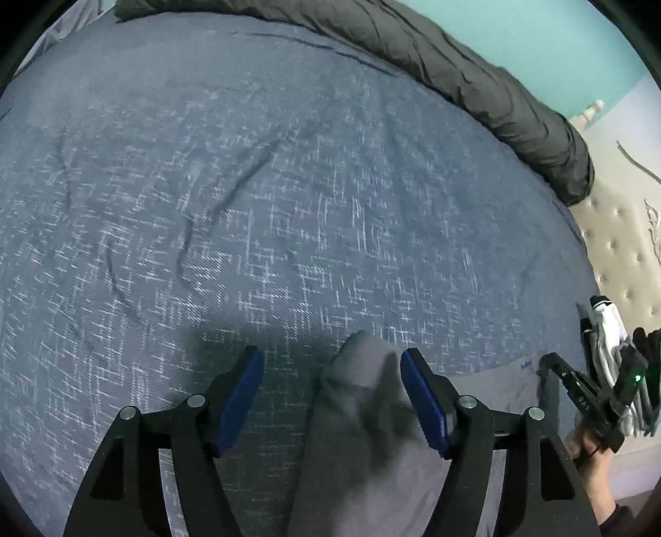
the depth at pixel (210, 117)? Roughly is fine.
It's roughly 18 centimeters from the lens.

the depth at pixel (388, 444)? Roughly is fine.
It's roughly 13 centimeters from the lens.

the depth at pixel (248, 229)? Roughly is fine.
It's roughly 16 centimeters from the lens.

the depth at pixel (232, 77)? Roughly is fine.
It's roughly 21 centimeters from the lens.

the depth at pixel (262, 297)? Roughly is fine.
It's roughly 15 centimeters from the lens.

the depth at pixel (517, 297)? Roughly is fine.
It's roughly 28 centimeters from the lens.

